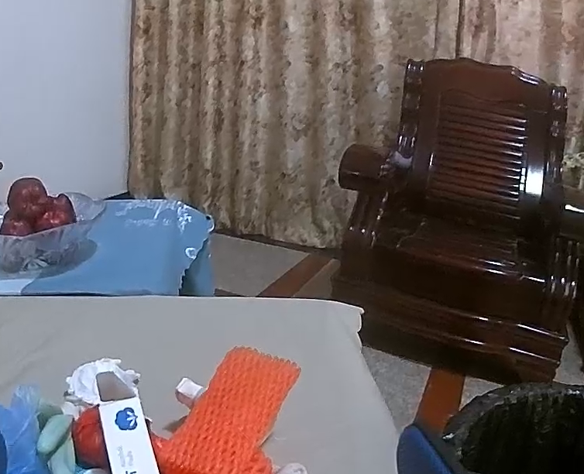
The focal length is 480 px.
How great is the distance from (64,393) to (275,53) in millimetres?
2141

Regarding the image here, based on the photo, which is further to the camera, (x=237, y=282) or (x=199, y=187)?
(x=199, y=187)

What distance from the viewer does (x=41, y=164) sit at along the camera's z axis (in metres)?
2.047

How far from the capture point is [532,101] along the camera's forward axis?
5.677 ft

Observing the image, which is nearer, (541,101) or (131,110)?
(541,101)

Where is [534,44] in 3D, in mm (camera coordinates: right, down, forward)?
(1094, -864, 1794)

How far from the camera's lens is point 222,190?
2.539 meters

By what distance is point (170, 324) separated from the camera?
1.974 feet

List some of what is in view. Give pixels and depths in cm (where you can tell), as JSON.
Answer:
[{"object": "orange foam net", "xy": [231, 448]}, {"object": "white box", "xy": [136, 472], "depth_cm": 27.2}, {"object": "dark wooden armchair", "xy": [455, 247], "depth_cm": 149.4}]

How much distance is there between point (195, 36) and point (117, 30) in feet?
1.553

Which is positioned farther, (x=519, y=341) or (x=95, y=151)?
(x=95, y=151)

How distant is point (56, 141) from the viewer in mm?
2122

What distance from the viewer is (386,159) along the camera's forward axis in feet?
4.759

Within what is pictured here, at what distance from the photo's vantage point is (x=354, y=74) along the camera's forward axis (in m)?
2.191

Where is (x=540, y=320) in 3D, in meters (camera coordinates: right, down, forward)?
(0.762, 0.221, 1.292)

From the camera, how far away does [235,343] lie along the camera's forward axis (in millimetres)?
570

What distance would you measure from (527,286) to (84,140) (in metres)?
2.143

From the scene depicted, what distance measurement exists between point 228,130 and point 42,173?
38.09 inches
